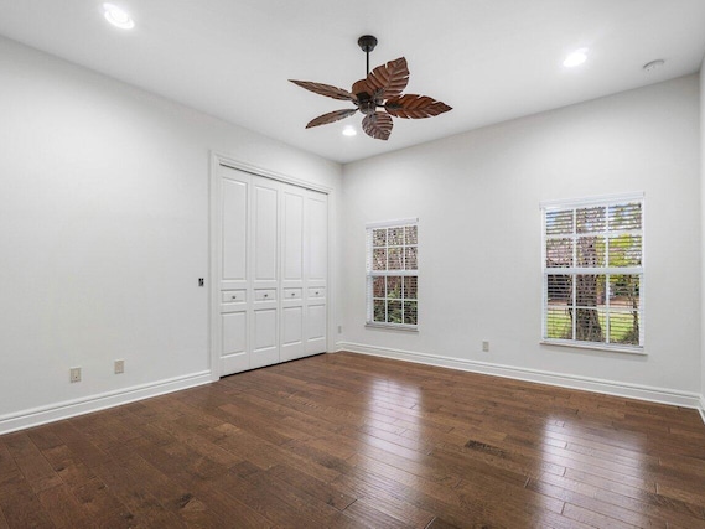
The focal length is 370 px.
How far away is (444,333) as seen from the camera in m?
4.64

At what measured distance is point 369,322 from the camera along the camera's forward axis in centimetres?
543

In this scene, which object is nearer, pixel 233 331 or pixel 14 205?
pixel 14 205

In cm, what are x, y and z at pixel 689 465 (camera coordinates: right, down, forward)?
(202, 120, 215)

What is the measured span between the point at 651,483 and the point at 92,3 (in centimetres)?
442

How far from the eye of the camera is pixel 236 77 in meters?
3.36

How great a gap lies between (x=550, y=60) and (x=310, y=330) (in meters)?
4.13

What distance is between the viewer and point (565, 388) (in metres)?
3.69

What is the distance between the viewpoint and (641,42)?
8.89 feet

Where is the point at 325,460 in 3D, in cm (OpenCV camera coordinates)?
(-16, 121, 230)

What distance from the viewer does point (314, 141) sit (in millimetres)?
4861

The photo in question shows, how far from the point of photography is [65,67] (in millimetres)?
3147

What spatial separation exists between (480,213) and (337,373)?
2.52 m

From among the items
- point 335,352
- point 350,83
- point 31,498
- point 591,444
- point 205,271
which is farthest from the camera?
point 335,352

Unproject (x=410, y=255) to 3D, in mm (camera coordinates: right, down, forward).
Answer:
(801, -118, 5040)

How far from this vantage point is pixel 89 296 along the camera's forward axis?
10.6 ft

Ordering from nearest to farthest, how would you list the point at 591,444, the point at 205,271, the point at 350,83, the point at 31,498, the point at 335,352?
the point at 31,498 < the point at 591,444 < the point at 350,83 < the point at 205,271 < the point at 335,352

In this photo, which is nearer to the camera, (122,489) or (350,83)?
(122,489)

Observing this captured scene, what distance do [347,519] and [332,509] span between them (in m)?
0.11

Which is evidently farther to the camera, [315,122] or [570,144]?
[570,144]

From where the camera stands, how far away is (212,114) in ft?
13.6

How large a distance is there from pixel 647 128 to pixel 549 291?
1748 mm

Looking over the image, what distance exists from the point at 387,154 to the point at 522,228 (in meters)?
2.19
